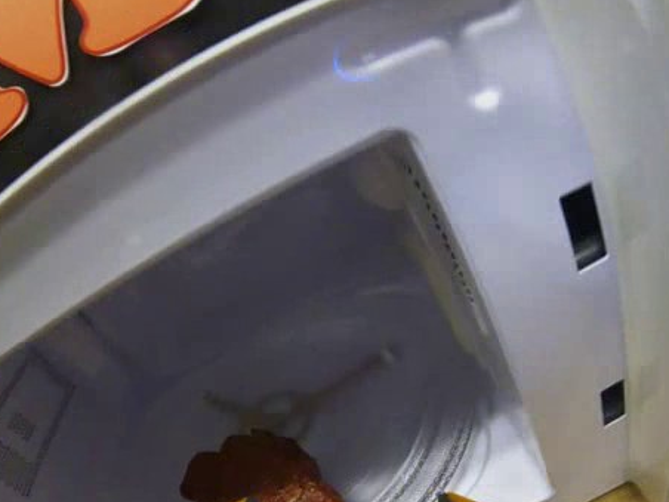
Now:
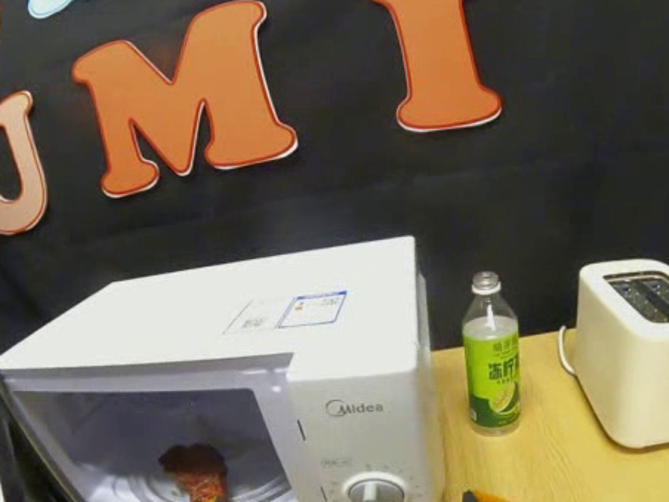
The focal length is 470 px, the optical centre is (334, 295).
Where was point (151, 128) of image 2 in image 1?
[2, 46]
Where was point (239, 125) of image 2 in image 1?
out of view
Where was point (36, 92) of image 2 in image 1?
out of view
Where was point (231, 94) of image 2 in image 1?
out of view
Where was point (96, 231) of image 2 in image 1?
out of view
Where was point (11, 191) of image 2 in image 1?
out of view
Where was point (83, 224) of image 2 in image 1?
out of view
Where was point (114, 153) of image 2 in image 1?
out of view
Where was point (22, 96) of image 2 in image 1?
out of view
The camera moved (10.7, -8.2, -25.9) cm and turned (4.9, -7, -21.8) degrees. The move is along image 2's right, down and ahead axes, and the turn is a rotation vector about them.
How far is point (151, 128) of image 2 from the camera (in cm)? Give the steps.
In image 1: (2, 46)
Lens distortion: too large to triangulate
Estimated depth ~ 69.5 cm
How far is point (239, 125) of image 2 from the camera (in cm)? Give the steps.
In image 1: out of view, so can't triangulate
Estimated depth ~ 68.7 cm
